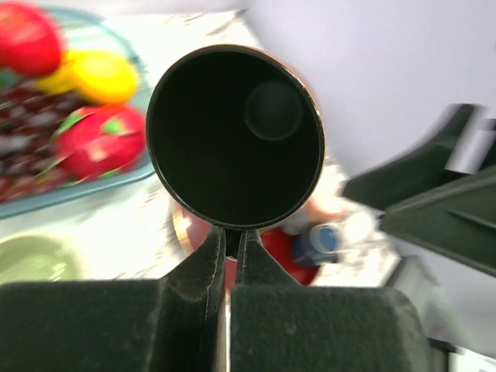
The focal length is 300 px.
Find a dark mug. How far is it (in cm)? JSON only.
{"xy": [235, 131], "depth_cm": 16.8}
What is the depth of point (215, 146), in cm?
15.5
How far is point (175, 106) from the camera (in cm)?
12.3
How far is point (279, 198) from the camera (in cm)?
12.9
